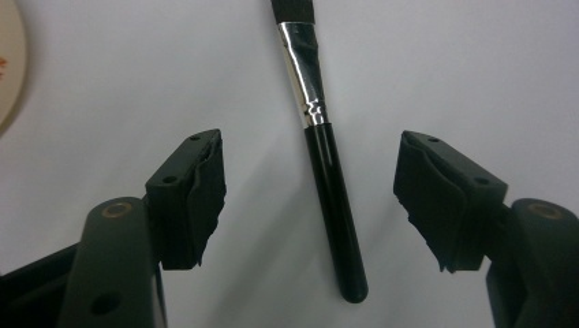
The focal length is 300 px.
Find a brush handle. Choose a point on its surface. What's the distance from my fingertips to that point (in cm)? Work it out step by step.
Where the fingertips would meet: pixel (316, 169), depth ≈ 11.2 cm
Brush handle: pixel (332, 194), depth ≈ 12.3 cm
Ahead = object depth − fingertip depth = 12.3 − 11.2 = 1.1 cm
Right of the fingertips ≈ 0.8 cm
Down from the fingertips ≈ 1.1 cm
Straight-line distance = √(ahead² + right² + down²) = √(1.1² + 0.8² + 1.1²) = 1.7 cm
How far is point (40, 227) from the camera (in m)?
0.122
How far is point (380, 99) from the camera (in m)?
0.135
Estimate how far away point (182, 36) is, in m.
0.131
